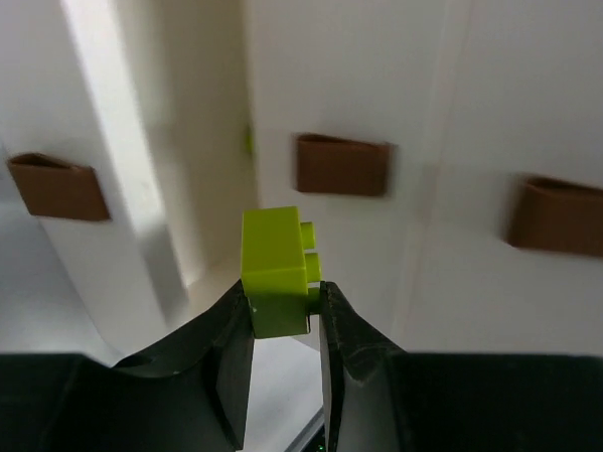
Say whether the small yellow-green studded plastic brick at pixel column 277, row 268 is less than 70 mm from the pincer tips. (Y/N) Y
